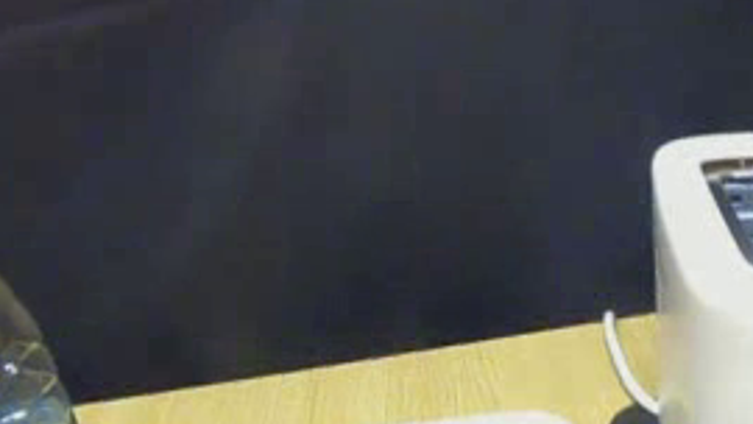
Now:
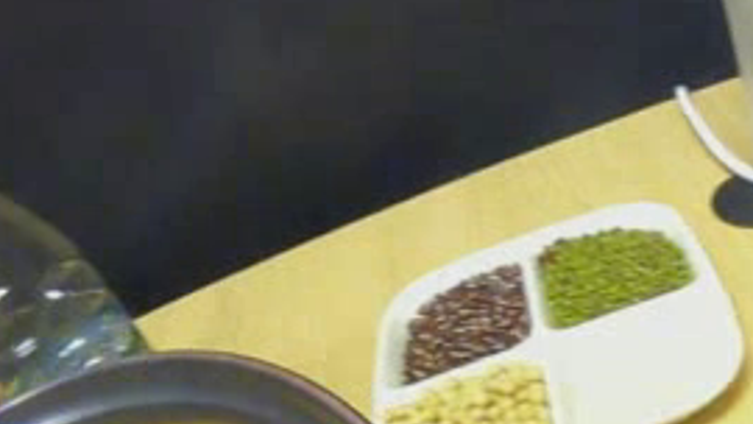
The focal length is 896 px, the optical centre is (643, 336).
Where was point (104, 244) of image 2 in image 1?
[62, 333]
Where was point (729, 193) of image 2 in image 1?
[626, 418]
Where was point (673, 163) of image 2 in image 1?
[584, 381]
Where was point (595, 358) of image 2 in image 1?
out of view
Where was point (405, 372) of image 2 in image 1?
out of view
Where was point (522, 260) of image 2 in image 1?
out of view
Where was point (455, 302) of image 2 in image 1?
out of view
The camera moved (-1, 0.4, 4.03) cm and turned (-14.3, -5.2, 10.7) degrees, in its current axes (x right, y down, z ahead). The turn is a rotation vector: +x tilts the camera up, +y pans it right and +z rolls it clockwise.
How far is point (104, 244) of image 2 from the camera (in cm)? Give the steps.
In image 1: (62, 333)
Lens distortion: too large to triangulate
Depth ≈ 54.4 cm
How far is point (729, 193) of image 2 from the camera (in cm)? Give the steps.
In image 1: (626, 418)
Lens distortion: too large to triangulate
Depth ≈ 45.1 cm
